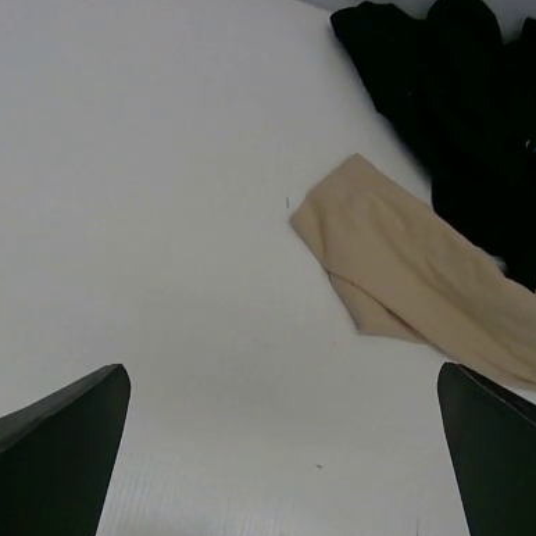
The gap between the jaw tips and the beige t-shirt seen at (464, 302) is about thirty-eight centimetres.
